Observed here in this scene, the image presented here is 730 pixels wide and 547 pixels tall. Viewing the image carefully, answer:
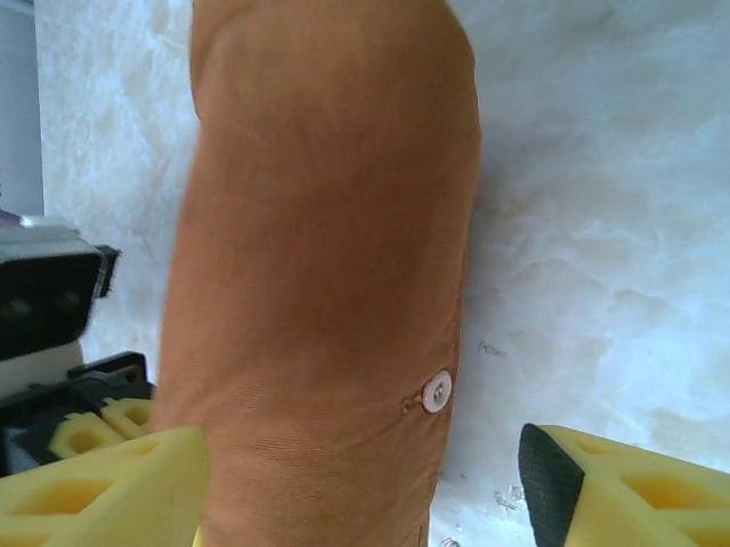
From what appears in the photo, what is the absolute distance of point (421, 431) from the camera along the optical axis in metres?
0.149

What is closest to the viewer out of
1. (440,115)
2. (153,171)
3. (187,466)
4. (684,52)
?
(187,466)

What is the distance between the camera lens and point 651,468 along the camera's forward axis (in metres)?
0.071

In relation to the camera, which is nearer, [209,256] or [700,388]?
[209,256]

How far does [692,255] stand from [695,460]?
0.080 m

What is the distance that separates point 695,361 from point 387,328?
0.129m

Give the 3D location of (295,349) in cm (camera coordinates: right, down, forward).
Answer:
(-1.9, 1.9, 12.3)

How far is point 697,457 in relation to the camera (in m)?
0.172

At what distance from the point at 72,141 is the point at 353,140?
0.589m

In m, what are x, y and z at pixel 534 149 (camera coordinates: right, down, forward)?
(0.078, -0.060, 0.207)

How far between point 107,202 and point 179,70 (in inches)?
7.46

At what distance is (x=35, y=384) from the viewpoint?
0.179m

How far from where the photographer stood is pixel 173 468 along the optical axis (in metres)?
0.078

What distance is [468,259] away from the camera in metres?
0.229

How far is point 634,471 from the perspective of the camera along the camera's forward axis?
0.070 m

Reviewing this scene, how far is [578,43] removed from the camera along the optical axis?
0.194 m

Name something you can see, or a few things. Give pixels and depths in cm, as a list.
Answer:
- white button (437, 391): 15.0 cm
- roll (321, 228): 12.1 cm

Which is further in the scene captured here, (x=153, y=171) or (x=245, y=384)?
(x=153, y=171)
